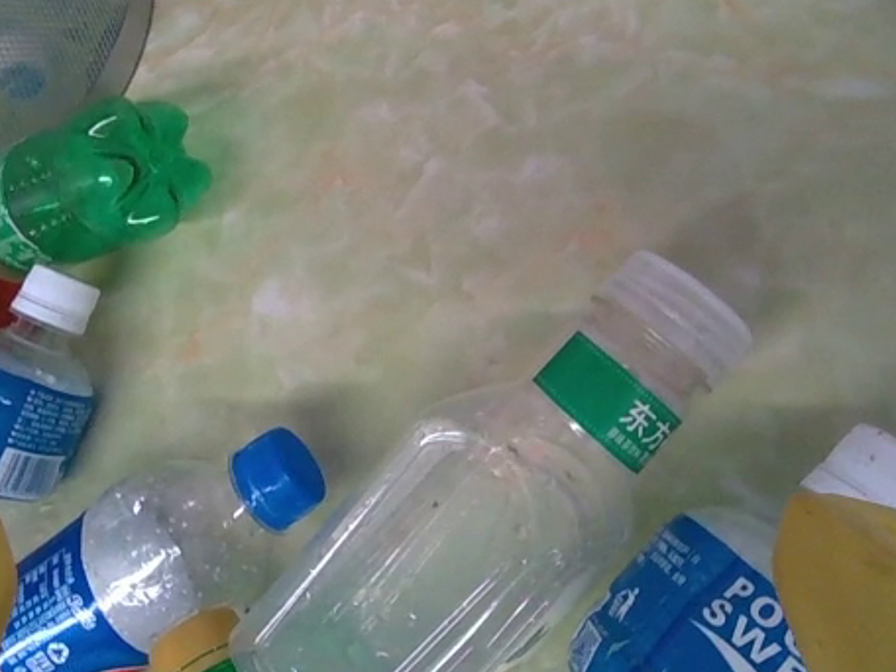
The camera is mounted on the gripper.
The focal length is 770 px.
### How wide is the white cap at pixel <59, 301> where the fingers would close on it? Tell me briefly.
Something like 1.2 inches.

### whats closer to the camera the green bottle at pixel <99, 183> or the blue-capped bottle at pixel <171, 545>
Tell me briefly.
The blue-capped bottle is closest.

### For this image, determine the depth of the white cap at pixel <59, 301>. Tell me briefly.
Roughly 12.1 inches.

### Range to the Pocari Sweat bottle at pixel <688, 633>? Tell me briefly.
Roughly 6.2 inches.

